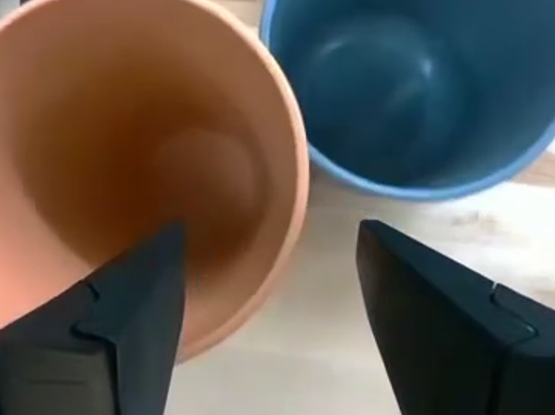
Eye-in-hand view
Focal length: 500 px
Scanning this image left to right, as in English, would you reach the grey-blue mug at pixel (425,37) before or after the centre?
After.
If a scanner read the photo column by column starting from the right, which would it reach first: the grey-blue mug at pixel (425,37) or the peach tumbler at pixel (102,145)?
The grey-blue mug.
To grab the peach tumbler at pixel (102,145), should the operator jog the gripper to the left or right, as seen in the camera image?
Left.
